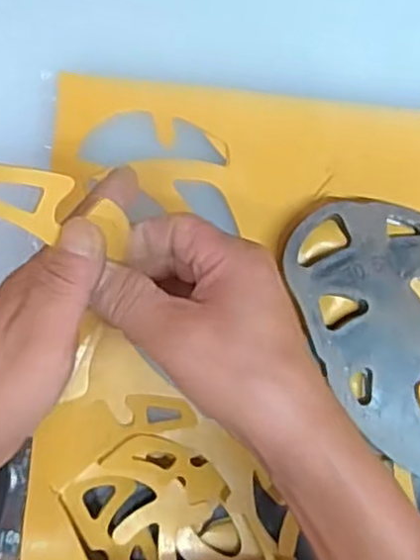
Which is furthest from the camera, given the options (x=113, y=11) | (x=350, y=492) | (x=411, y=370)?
(x=113, y=11)

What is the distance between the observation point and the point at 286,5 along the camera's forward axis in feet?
2.383

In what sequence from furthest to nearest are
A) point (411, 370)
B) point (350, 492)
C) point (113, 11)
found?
point (113, 11) → point (411, 370) → point (350, 492)

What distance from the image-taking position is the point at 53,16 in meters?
0.614

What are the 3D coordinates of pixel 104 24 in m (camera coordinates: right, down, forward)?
(-0.096, -0.234, 0.646)

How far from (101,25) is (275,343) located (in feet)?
1.432

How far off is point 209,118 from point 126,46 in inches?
7.78

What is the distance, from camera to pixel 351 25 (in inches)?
29.10

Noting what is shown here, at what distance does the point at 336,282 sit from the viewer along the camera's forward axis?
49.0 centimetres

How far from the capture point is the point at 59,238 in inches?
12.52

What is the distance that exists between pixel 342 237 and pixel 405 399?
0.123 metres

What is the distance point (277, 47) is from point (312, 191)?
28.9 centimetres

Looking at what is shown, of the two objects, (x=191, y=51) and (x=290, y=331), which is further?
(x=191, y=51)

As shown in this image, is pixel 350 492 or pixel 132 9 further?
pixel 132 9

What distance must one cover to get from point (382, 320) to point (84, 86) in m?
0.269

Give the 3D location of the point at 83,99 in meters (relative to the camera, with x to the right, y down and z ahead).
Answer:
(-0.090, -0.129, 0.501)

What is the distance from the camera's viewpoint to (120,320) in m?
0.328

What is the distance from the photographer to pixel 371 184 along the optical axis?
1.723ft

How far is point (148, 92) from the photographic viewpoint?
509mm

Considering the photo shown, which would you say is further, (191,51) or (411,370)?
(191,51)

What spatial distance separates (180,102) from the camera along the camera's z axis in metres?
0.512

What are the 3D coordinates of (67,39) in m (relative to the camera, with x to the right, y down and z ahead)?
(-0.126, -0.214, 0.627)

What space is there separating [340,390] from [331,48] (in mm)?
417
